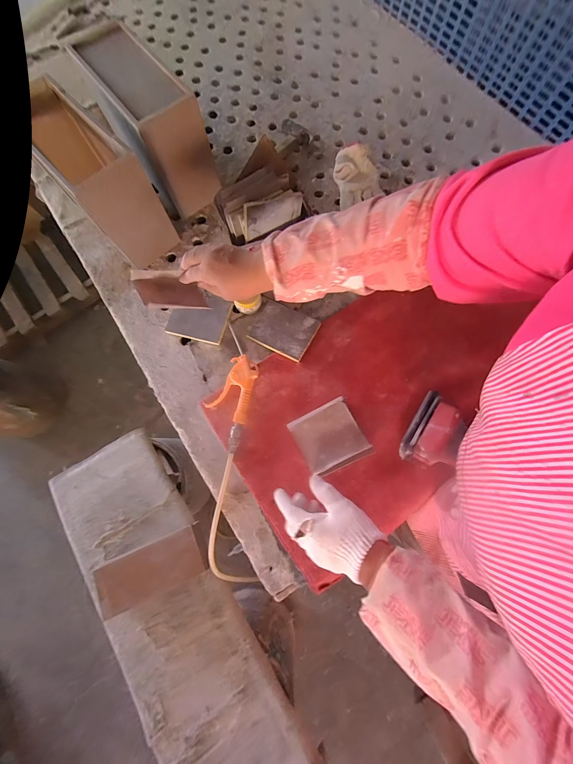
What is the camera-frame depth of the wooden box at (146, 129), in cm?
58.3
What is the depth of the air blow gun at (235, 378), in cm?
53.2
